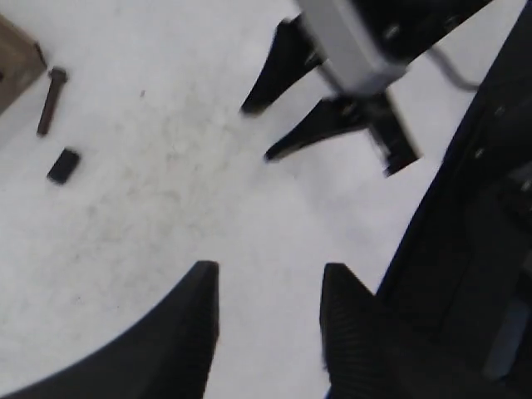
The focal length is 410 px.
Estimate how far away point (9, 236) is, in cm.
39.5
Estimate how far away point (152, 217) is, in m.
0.42
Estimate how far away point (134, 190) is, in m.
0.42
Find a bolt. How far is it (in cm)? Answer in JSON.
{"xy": [51, 101], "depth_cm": 42.5}
